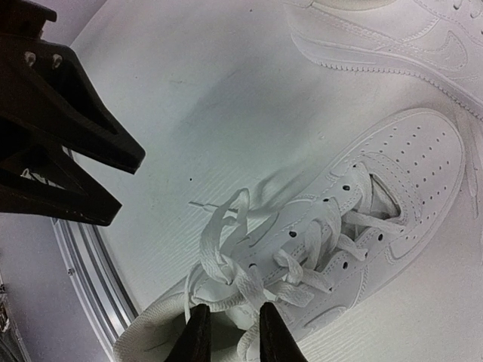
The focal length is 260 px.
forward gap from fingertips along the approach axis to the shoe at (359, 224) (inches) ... 1.6
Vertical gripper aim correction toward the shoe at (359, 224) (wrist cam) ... up
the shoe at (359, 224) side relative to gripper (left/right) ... right
